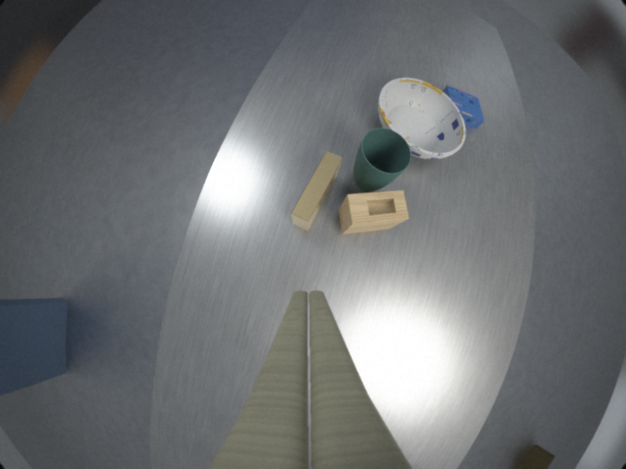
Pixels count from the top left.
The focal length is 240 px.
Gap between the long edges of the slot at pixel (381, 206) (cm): 1.7
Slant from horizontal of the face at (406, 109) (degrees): 1
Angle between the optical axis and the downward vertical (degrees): 9
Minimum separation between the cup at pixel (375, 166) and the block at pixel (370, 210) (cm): 1.3
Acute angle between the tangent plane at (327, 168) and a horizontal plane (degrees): 0
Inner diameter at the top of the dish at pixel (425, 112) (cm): 13.8
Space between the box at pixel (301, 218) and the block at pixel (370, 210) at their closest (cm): 2.4
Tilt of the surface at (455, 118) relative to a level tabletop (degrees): 76
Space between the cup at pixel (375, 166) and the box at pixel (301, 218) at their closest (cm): 1.6
